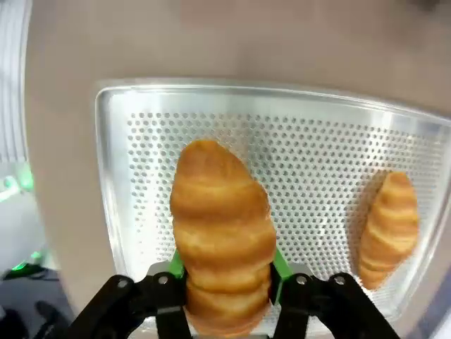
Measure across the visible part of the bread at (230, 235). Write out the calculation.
Physical size ≈ 4.4 cm
Endpoints: (176, 244), (274, 229)
Apparent size = √((274 − 176)² + (244 − 229)²) = 99 px
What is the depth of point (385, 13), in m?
0.181
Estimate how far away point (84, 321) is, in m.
0.070
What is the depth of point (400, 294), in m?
0.291
